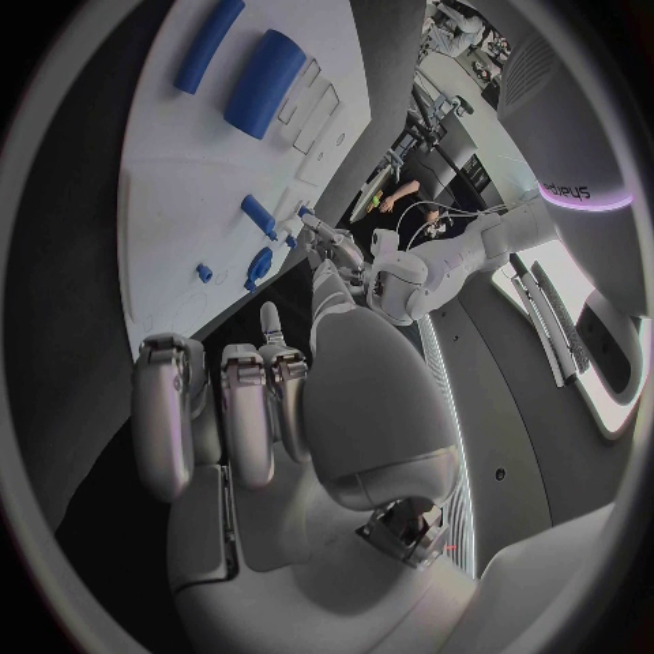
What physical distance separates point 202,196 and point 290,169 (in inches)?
5.58

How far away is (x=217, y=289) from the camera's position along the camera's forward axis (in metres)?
0.25

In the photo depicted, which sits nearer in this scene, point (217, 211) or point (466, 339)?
point (217, 211)

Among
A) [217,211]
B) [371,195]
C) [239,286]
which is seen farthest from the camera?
[371,195]

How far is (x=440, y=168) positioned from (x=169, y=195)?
1.75m

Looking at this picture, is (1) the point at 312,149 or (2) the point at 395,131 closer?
(1) the point at 312,149

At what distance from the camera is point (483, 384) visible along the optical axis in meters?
1.24

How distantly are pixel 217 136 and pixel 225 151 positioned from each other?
17mm

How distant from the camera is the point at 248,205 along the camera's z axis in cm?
16.3

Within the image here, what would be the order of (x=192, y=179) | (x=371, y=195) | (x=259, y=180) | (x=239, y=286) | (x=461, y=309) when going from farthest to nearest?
(x=461, y=309) → (x=371, y=195) → (x=239, y=286) → (x=259, y=180) → (x=192, y=179)

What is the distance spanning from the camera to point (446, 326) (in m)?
2.08

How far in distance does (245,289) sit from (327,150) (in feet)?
0.84

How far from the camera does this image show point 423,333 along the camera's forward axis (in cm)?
244.3

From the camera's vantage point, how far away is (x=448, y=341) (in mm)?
1905

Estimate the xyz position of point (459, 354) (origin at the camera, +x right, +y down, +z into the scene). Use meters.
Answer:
(1.496, 0.254, 1.653)

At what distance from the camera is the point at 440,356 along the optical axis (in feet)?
6.22

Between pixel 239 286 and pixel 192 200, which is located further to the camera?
pixel 239 286

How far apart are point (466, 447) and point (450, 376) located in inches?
26.60

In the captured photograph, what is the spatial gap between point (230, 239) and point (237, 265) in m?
0.08

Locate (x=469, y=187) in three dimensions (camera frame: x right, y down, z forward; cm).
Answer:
(69.4, -52.1, 60.3)

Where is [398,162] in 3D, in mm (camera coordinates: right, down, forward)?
(596, -1010, 1139)

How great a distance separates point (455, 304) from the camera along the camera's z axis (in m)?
2.08

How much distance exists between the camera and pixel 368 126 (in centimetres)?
31.2
